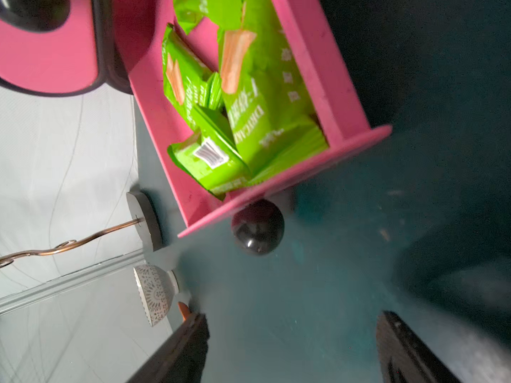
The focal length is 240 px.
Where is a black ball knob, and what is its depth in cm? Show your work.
Pixel: (259, 220)
Edges: (236, 240), (282, 217)
Size in the image = √((282 − 236)² + (240 − 217)²) = 51 px
Actual size ≈ 2.8 cm
Distance from the camera = focal length × actual size ÷ size in the image = 240 × 2.8 ÷ 51 = 13.2 cm
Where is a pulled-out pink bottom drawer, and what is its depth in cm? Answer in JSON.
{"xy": [143, 5], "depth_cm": 17.7}
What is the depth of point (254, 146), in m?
0.10
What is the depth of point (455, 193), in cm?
8.1
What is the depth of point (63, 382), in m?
0.61
